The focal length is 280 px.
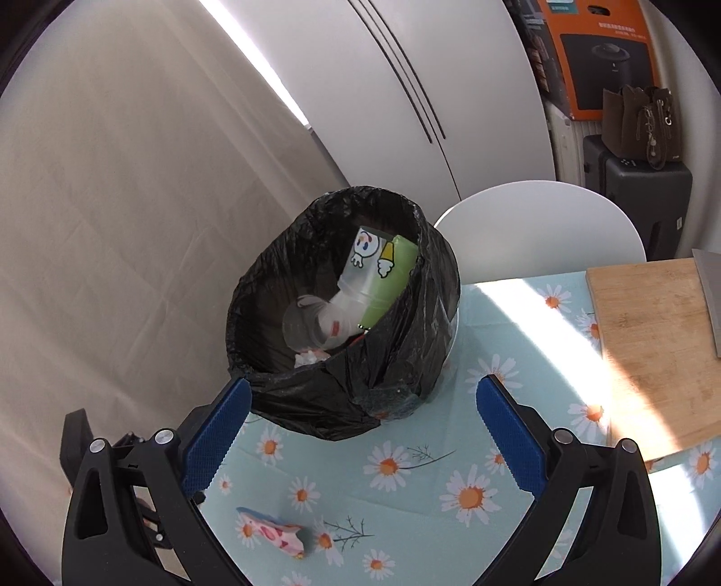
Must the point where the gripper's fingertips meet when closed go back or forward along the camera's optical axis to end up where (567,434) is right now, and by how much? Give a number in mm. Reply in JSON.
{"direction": "back", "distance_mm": 68}

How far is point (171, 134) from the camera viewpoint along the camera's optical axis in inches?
21.56

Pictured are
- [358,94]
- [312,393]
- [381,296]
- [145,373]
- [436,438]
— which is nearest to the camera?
[312,393]

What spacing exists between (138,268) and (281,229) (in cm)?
51.8

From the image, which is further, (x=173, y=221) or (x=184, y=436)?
(x=173, y=221)

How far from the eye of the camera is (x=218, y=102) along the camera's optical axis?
2.199 feet

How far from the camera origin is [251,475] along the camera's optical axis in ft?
1.17

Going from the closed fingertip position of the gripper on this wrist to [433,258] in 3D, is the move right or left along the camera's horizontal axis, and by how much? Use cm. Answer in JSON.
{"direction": "right", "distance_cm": 5.7}

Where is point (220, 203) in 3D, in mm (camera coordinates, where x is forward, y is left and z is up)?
(709, 409, 281)

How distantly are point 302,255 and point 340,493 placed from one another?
1.036 ft

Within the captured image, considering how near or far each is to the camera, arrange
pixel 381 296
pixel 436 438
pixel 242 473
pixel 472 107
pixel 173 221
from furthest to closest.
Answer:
pixel 472 107 → pixel 173 221 → pixel 242 473 → pixel 436 438 → pixel 381 296

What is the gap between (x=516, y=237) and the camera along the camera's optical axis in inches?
15.43

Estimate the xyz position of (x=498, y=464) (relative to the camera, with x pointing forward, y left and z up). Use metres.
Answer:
(0.224, -0.143, -0.170)

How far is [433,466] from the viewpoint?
0.848ft

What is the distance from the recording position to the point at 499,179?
41.61 inches

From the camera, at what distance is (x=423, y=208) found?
132.2cm

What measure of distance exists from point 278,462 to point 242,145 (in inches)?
35.95

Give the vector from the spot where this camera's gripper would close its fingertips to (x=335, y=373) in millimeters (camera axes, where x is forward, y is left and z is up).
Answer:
(52, 17, -12)

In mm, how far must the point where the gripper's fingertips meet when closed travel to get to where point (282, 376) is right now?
82

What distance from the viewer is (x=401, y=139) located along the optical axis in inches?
41.27

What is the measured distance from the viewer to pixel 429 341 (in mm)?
198

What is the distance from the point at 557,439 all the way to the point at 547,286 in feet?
1.06

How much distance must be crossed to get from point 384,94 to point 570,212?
36.61 inches

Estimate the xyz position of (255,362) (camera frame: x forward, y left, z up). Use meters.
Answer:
(0.293, 0.118, -0.070)

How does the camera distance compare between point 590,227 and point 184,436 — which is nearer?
point 184,436

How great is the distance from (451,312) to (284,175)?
927mm

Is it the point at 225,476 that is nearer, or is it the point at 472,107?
the point at 225,476
